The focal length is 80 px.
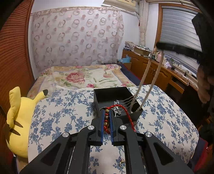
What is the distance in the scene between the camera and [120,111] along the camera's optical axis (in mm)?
275

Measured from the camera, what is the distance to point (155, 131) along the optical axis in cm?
22.3

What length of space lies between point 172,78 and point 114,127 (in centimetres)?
147.9

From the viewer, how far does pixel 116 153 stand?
16.8cm

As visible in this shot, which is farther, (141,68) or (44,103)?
(141,68)

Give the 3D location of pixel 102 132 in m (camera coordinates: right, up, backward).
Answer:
(-0.005, -0.041, -0.076)

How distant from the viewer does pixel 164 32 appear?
118.5 cm

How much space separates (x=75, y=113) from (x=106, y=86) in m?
0.662

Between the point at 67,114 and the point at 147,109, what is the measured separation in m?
0.309

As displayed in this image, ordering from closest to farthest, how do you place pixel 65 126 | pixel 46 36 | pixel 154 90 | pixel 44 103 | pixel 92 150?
pixel 92 150, pixel 65 126, pixel 44 103, pixel 154 90, pixel 46 36

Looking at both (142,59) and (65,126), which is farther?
(142,59)

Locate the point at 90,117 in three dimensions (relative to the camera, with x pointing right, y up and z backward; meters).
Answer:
(-0.053, -0.085, -0.256)

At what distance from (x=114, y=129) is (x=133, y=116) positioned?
0.171 metres

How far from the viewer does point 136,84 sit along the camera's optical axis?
1028 millimetres

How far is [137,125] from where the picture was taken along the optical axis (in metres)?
0.244

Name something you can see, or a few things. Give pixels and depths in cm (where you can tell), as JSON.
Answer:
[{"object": "blue-floral quilt", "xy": [56, 107], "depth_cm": 26.4}, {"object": "red beaded bracelet", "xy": [107, 120]}, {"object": "beige rope necklace", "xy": [142, 79]}, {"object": "black box", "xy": [107, 93], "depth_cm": 30.6}]

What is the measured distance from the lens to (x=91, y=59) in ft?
6.434

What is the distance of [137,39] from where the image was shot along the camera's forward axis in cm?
187.6
